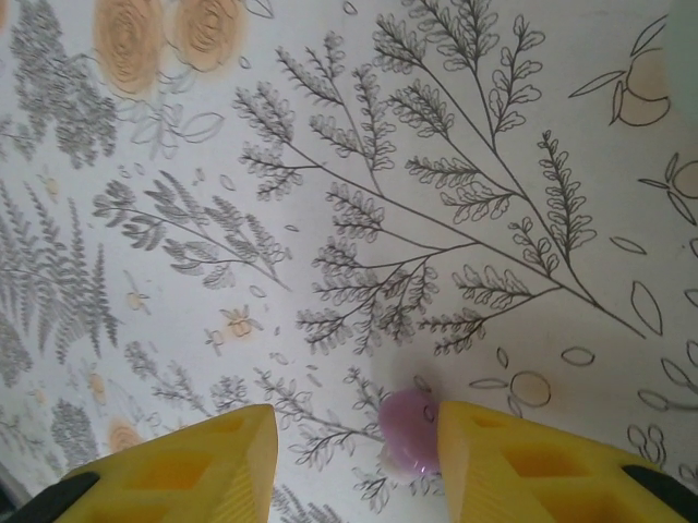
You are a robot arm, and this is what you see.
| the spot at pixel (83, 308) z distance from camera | 8 inches |
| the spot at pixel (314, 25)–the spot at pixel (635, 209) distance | 3 inches |
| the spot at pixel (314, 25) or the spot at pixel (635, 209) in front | the spot at pixel (635, 209) |
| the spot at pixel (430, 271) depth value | 4 inches |
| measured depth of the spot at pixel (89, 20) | 6 inches |
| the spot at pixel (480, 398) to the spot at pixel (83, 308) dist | 8 inches |
